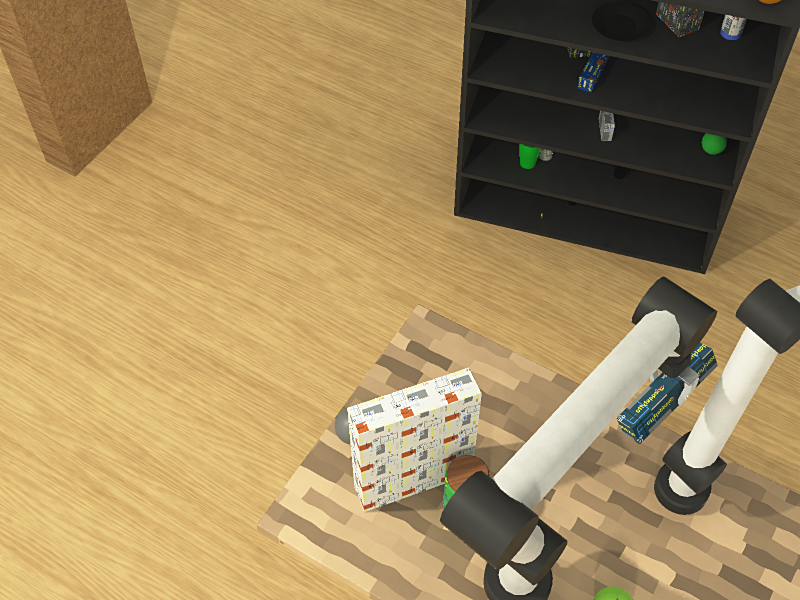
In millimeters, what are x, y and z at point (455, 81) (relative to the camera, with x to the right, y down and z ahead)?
(191, -752, 3720)

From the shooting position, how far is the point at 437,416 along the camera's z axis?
5.504ft

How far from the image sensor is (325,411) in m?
2.983

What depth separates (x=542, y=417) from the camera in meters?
1.967

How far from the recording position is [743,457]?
114.08 inches

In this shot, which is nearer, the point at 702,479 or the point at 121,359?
the point at 702,479

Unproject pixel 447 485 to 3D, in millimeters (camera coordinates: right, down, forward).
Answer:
(78, 306, 1781)

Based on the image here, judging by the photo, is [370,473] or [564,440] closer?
[564,440]

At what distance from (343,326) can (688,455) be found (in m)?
1.540

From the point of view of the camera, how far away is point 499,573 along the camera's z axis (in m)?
1.750

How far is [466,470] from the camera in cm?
177.6

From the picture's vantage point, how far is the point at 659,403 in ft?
5.946

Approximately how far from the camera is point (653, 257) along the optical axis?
326.4cm

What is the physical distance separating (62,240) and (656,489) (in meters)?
2.145

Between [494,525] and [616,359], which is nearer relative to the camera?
[494,525]

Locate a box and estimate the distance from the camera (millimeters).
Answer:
(662, 397), 1813 millimeters

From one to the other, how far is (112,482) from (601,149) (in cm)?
160.6

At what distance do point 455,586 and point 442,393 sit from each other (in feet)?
1.149
